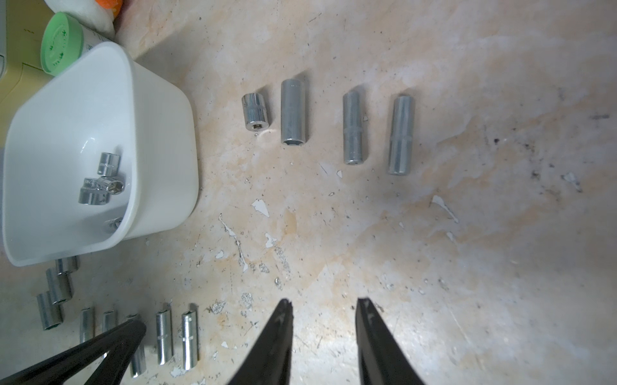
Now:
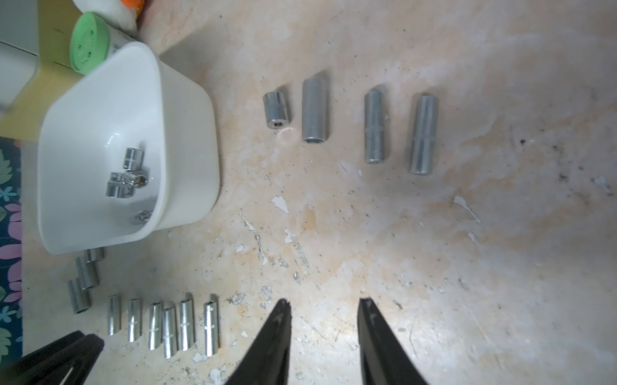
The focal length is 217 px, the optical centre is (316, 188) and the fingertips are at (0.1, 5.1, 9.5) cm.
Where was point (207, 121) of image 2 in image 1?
[185, 124]
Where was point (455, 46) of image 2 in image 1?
[430, 48]
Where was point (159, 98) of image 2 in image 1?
[131, 101]
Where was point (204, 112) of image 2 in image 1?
[182, 115]
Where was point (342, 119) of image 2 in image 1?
[321, 120]
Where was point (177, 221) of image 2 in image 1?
[152, 228]
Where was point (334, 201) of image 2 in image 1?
[314, 203]
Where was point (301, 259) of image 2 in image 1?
[282, 263]
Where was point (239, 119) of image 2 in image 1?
[219, 122]
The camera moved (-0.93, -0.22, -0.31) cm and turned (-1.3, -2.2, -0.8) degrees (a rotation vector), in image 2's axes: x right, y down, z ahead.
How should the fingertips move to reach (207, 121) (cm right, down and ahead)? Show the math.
Same point in image 1: (185, 124)
Lens distortion: small
Corrected for the turn = (185, 124) rotated by (1.3, 2.2, 0.8) degrees = (196, 118)
Shift in x = 196 - 207 = -11 px
Pixels from centre = 196 - 316 = -120 px
Depth = (focal length · move right - pixels from centre · move ahead) / shift = (217 · (-0.93) - (-120) · (-0.31)) / (-11) = (-201.81 - 37.2) / (-11) = -239.01 / (-11) = 21.7 cm
Right of the camera ≈ -11.0 cm
Down from the camera ≈ -6.3 cm
From the fingertips = (right, down, depth) - fingertips = (-11.0, -6.3, 21.7) - (0.1, 5.1, 9.5) = (-11.1, -11.4, 12.2) cm
If I closed now, would that point be between the fingertips? no
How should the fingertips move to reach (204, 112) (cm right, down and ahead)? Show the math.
Same point in image 1: (182, 115)
Lens distortion: small
Corrected for the turn = (182, 115) rotated by (1.3, 2.2, 0.8) degrees = (193, 109)
Shift in x = 193 - 204 = -11 px
Pixels from centre = 193 - 316 = -123 px
Depth = (focal length · move right - pixels from centre · move ahead) / shift = (217 · (-0.93) - (-123) · (-0.31)) / (-11) = (-201.81 - 38.13) / (-11) = -239.94 / (-11) = 21.8 cm
Right of the camera ≈ -11.3 cm
Down from the camera ≈ -7.1 cm
From the fingertips = (right, down, depth) - fingertips = (-11.3, -7.1, 21.8) - (0.1, 5.1, 9.5) = (-11.4, -12.2, 12.3) cm
If I closed now, would that point be between the fingertips? no
